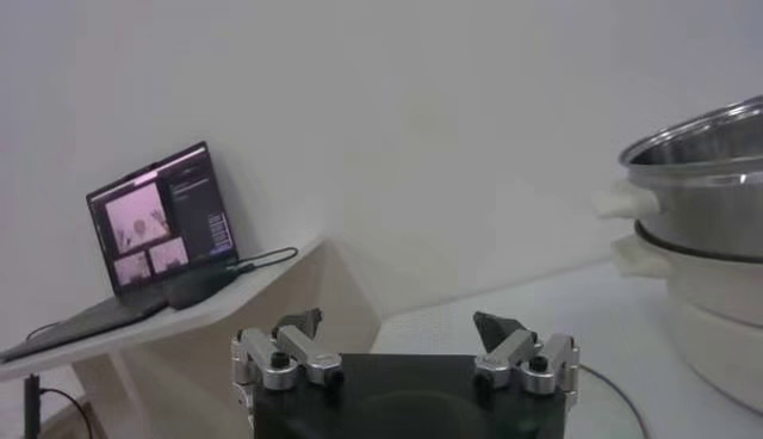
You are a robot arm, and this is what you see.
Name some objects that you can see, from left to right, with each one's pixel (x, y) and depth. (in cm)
- black laptop: [167, 220]; 89.1 cm
- white steamer pot: [726, 353]; 30.6 cm
- white steamer pot: [733, 290]; 27.8 cm

